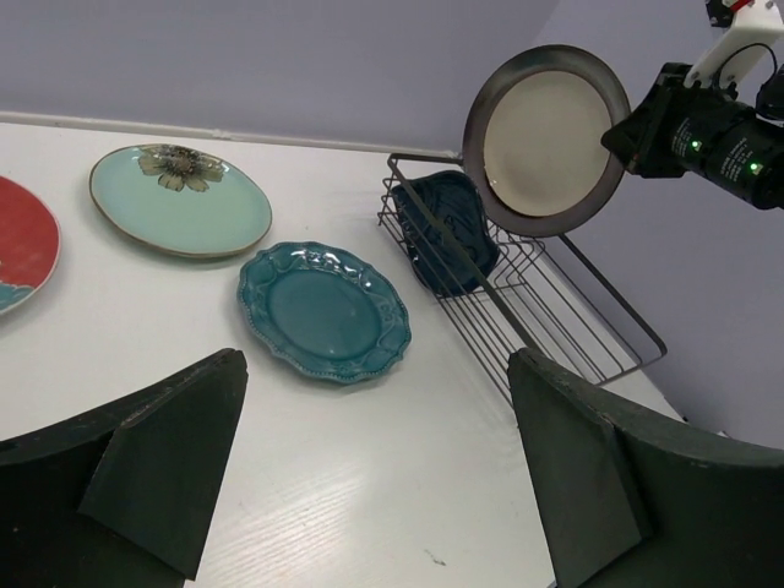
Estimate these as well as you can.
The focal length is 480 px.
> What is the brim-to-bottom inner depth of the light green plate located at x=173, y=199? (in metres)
0.012 metres
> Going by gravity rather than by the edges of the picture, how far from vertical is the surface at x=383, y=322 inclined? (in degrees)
66 deg
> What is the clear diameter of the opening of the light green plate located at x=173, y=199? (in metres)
0.179 metres
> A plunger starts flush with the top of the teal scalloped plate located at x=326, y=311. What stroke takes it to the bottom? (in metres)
0.016 metres
